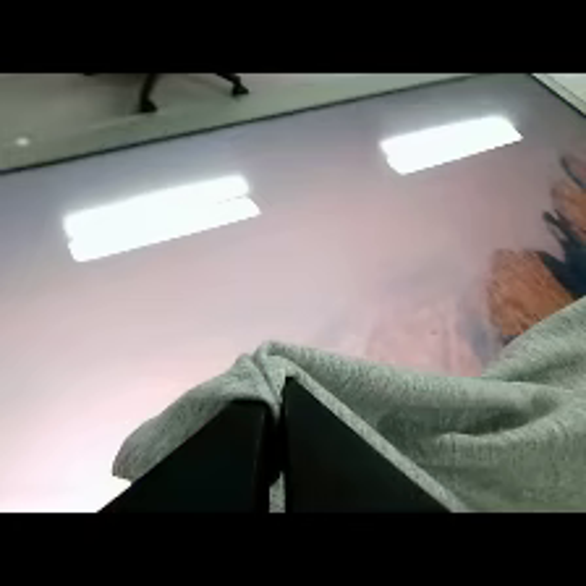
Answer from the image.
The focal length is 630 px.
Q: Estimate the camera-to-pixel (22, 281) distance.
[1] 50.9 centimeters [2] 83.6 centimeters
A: 2
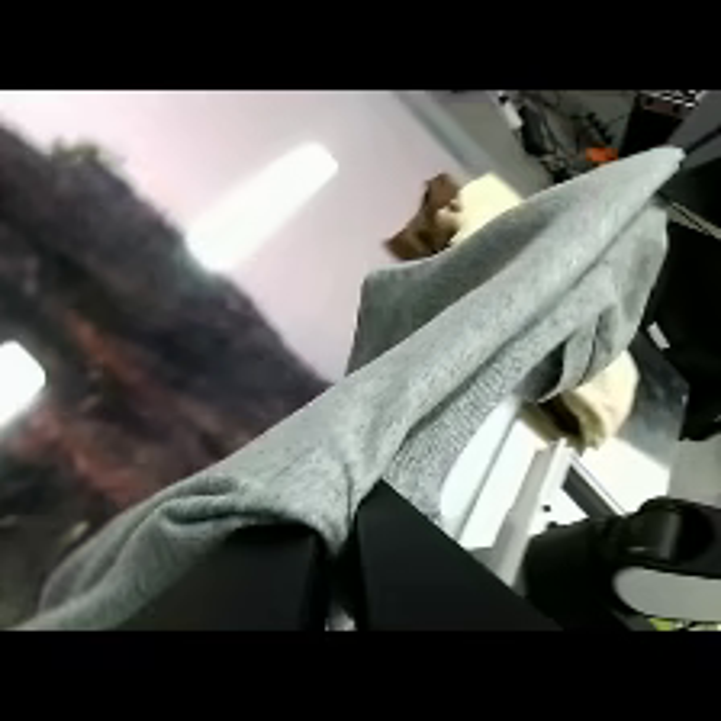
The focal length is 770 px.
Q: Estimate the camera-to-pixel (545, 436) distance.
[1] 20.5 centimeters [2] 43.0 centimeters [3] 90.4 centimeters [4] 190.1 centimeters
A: 3
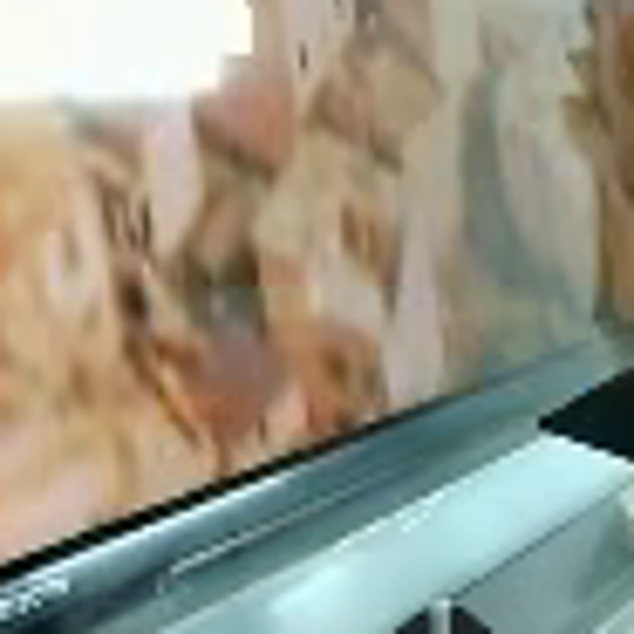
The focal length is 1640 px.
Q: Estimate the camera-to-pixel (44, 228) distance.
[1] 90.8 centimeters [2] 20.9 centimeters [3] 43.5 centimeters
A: 3
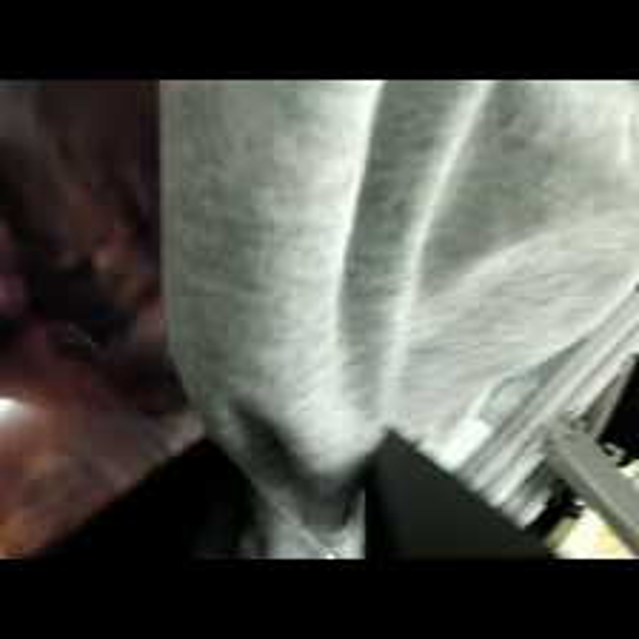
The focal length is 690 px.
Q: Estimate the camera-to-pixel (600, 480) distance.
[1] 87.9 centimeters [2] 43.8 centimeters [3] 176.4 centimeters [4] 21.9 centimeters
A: 2
